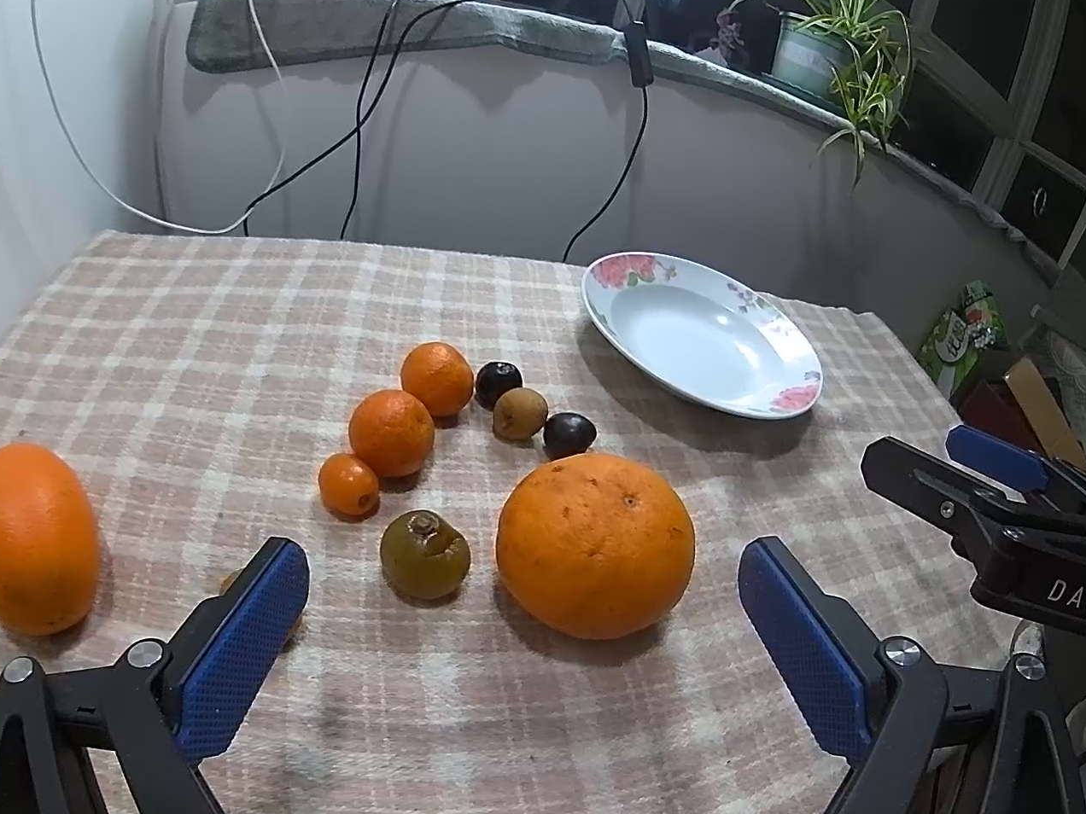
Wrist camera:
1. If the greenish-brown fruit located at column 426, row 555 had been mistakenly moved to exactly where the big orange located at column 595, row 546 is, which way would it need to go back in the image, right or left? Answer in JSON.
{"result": "left"}
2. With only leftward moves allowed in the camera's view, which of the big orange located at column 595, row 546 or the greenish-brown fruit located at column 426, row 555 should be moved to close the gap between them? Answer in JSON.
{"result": "the big orange"}
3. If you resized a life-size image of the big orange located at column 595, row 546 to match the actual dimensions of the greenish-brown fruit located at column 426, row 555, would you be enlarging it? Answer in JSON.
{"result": "no"}
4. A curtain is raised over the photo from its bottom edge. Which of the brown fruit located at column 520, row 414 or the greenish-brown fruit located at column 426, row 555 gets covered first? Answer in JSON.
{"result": "the greenish-brown fruit"}
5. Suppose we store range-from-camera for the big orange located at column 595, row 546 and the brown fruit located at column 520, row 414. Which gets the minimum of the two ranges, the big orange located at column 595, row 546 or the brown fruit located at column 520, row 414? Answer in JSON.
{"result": "the big orange"}
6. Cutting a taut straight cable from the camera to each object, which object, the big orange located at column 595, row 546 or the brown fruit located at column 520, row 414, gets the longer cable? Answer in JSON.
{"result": "the brown fruit"}
